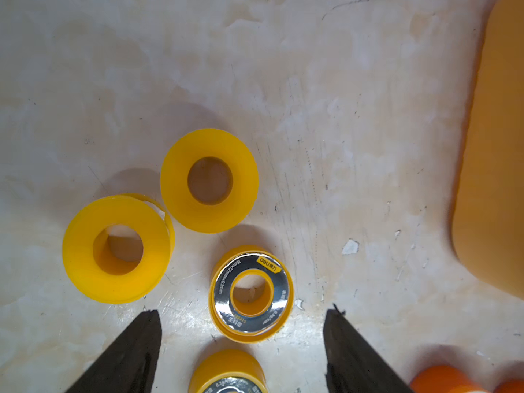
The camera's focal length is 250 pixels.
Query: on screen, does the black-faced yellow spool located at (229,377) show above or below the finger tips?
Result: below
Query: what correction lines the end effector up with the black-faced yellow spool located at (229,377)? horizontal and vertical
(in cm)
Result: left by 0.4 cm; down by 8.2 cm
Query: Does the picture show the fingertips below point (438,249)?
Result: yes
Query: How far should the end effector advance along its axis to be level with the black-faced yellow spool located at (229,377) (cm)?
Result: 2.6 cm
